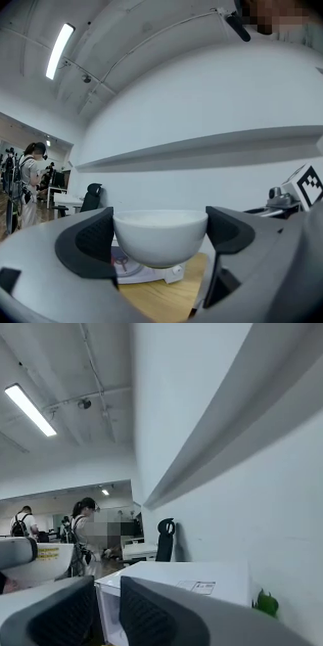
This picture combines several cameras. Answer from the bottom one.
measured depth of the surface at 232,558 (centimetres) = 73.2
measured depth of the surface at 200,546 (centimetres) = 109.5
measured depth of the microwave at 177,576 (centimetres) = 43.1
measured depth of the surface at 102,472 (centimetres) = 363.2
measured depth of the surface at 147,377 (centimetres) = 120.4
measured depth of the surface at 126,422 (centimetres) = 317.4
